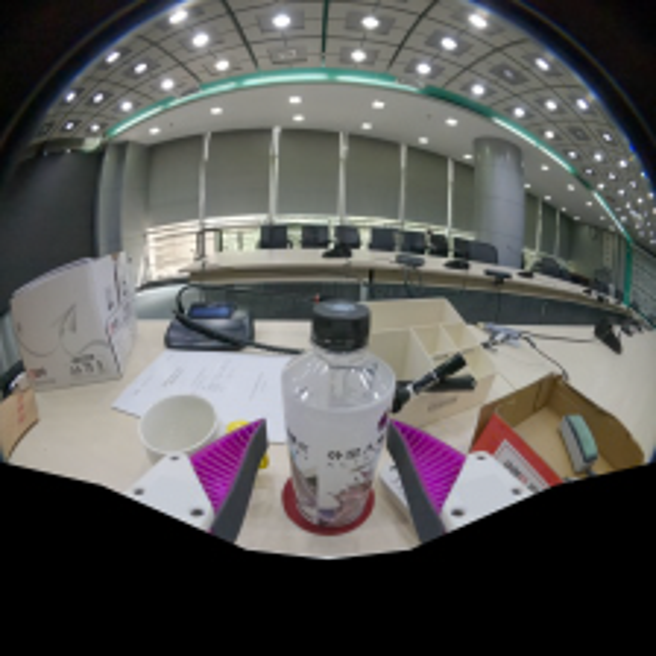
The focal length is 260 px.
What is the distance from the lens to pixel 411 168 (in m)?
4.593

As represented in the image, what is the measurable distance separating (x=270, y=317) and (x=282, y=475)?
165.9 centimetres

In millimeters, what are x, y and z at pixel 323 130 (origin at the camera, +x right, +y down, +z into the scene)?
(-120, -3896, 3957)

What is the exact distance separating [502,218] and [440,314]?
4.164m

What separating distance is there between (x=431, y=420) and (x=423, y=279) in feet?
4.764

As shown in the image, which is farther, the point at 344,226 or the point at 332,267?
the point at 344,226

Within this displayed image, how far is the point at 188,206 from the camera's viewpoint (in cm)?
396.0

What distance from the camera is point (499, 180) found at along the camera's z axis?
2949mm

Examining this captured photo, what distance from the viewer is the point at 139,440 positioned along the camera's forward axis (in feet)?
0.767

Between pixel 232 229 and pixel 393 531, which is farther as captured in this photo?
pixel 232 229

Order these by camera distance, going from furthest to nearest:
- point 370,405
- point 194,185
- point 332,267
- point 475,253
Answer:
point 194,185, point 475,253, point 332,267, point 370,405

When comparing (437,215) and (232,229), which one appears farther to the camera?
(437,215)

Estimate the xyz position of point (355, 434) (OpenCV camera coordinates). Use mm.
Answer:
(14, 56, 125)

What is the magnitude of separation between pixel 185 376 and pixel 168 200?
5.149 m

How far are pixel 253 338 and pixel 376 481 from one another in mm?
375

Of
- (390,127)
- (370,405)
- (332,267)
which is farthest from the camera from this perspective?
(390,127)

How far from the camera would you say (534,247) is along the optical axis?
16.570 ft

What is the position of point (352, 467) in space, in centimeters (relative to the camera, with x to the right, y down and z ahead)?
(1.4, 8.3, 13.4)

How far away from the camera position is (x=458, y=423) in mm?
305

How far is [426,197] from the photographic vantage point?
16.070 feet

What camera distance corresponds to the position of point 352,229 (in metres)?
4.698

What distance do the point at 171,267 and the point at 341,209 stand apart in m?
3.602

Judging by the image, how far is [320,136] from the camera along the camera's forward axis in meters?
4.016
